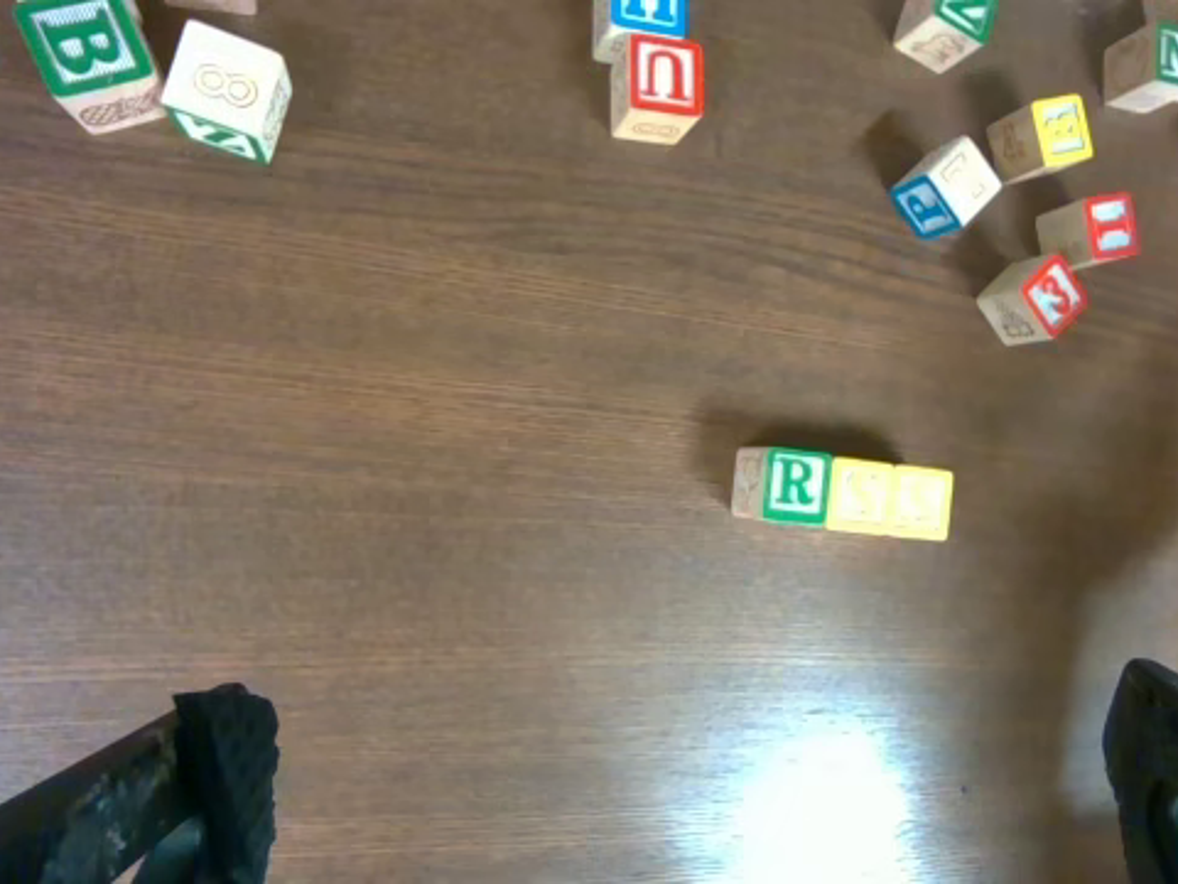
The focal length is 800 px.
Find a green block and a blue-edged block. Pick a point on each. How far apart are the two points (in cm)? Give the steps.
Green block: pixel (798, 467), depth ≈ 32.6 cm
Blue-edged block: pixel (919, 200), depth ≈ 36.3 cm
Offset across the image ≈ 13.6 cm
Depth offset = 36.3 - 32.6 = 3.7 cm
Straight-line distance = sqrt(offset across the image^2 + depth offset^2) = sqrt(13.6^2 + 3.7^2) = 14.1 cm
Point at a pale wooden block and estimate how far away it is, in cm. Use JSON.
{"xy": [656, 74], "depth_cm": 30.8}
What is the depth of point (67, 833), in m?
0.063
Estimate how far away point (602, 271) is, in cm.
33.2
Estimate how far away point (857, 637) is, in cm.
37.0
